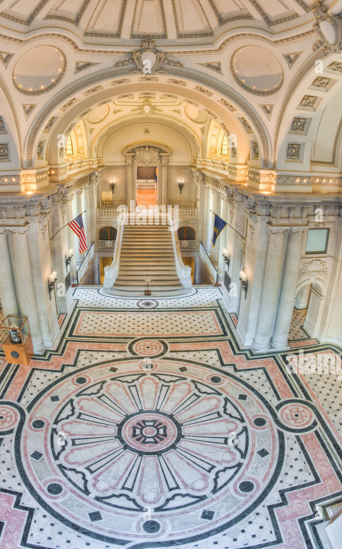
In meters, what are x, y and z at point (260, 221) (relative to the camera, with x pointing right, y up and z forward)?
(3.24, 1.98, 13.54)

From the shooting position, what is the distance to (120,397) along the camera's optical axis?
39.5 ft

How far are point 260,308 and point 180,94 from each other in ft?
29.8

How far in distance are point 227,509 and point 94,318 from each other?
969 cm

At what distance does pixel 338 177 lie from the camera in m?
13.5

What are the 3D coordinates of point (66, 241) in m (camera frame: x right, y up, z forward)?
(-5.07, 1.64, 17.35)

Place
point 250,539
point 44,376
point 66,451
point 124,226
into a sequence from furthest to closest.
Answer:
point 124,226
point 44,376
point 66,451
point 250,539

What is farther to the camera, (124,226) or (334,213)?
(124,226)

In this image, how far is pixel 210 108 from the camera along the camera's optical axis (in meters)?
15.0

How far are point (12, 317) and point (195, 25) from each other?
11761mm

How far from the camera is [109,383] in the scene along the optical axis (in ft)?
41.3

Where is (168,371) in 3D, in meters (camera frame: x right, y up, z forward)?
(-0.12, -3.35, 13.32)

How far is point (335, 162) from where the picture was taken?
1345 cm

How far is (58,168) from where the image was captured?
1514cm

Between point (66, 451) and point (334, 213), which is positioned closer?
point (66, 451)

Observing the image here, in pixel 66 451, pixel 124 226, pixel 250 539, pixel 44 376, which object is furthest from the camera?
pixel 124 226

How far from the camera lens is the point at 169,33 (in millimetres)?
10755

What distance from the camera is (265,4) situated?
9132mm

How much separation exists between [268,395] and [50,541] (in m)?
7.32

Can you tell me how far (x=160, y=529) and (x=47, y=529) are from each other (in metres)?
2.42

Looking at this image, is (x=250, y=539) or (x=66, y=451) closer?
(x=250, y=539)

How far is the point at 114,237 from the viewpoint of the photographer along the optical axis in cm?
2716

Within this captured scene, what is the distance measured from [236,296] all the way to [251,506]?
9.35 metres
